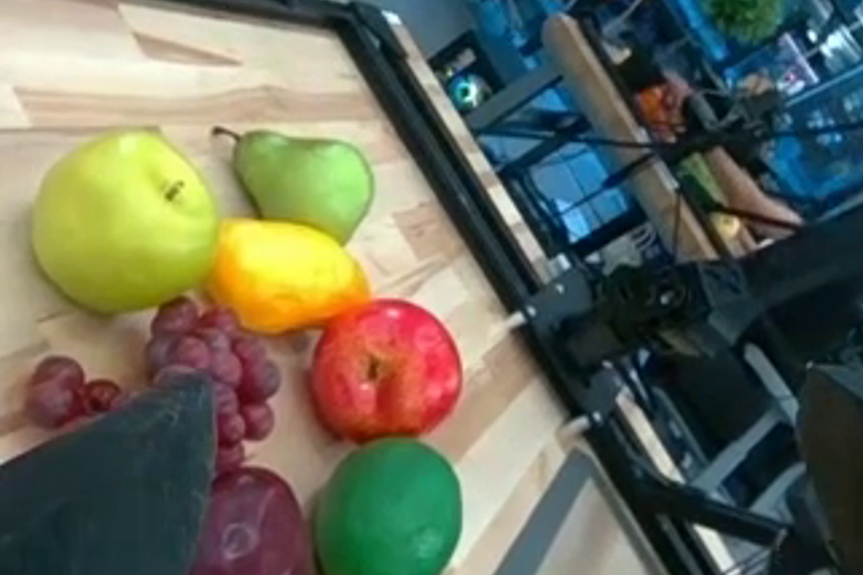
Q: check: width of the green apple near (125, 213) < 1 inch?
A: nope
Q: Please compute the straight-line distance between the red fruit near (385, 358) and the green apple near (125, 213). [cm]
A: Roughly 16.0 centimeters in a straight line.
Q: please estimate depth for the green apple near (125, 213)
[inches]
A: It's 14.0 inches away.
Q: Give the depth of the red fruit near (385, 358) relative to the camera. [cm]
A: Its depth is about 45.6 centimeters.
